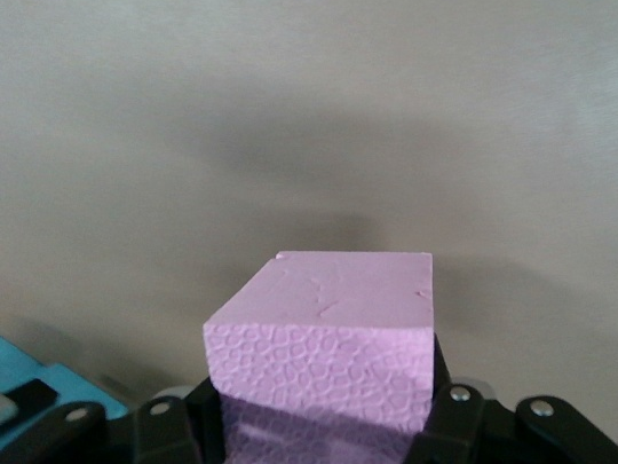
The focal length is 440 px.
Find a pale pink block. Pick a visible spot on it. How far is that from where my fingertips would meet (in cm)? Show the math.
Where the fingertips would meet: pixel (339, 352), depth ≈ 16.4 cm
Pale pink block: pixel (326, 332), depth ≈ 10.9 cm
Ahead = object depth - fingertip depth = 10.9 - 16.4 = -5.5 cm
Right of the fingertips ≈ 0.0 cm
Down from the fingertips ≈ -2.5 cm
Straight-line distance = √(ahead² + right² + down²) = √((-5.5)² + 0.0² + (-2.5)²) = 6.0 cm
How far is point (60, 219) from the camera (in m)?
0.280
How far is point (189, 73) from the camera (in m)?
0.247
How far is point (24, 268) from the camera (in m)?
0.293
